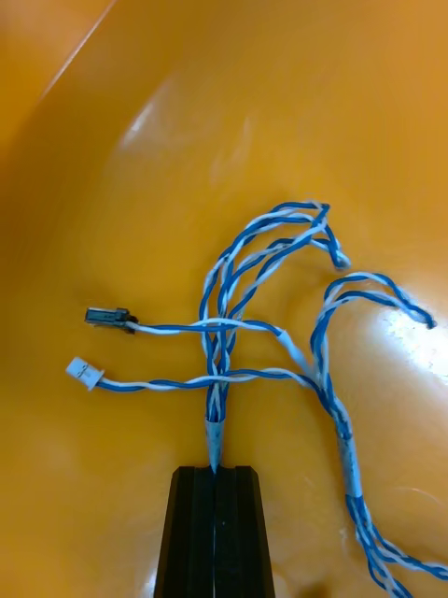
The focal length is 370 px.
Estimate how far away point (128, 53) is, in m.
0.09
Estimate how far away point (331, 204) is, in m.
0.10
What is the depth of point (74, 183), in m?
0.09
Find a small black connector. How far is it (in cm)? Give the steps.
Position in the image: (120, 316)
Edge pixels: (87, 312), (137, 323)
Apparent size = √((137 − 87)² + (323 − 312)²) = 51 px
Real size ≈ 1.3 cm
Depth = focal length × real size ÷ apparent size = 370 × 1.3 ÷ 51 = 9.4 cm
